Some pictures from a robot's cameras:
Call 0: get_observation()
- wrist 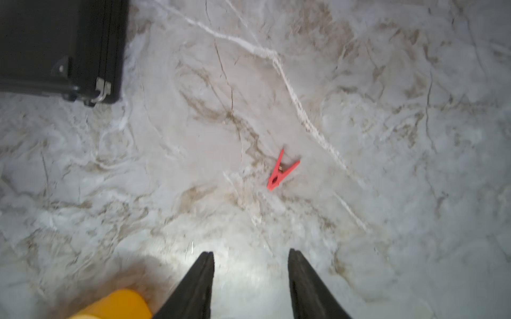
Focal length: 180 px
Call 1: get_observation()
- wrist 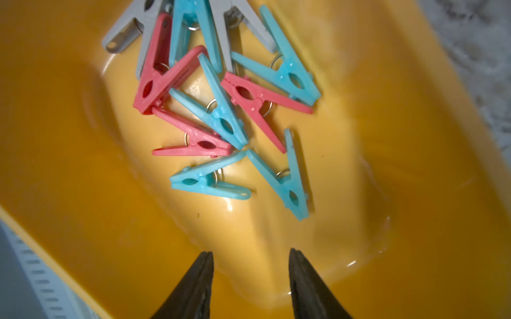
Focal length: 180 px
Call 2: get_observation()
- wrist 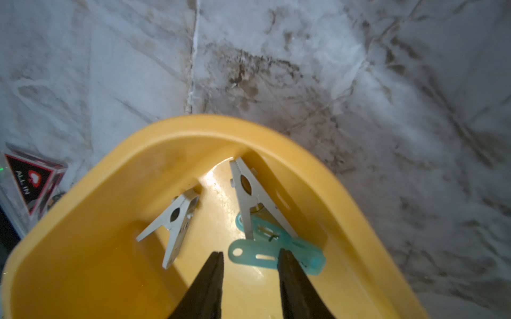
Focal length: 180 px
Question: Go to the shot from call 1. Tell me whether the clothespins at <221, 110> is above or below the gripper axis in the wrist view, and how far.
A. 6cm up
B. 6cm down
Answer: A

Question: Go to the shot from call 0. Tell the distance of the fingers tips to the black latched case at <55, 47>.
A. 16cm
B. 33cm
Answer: B

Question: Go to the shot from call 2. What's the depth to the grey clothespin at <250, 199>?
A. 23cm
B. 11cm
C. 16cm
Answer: B

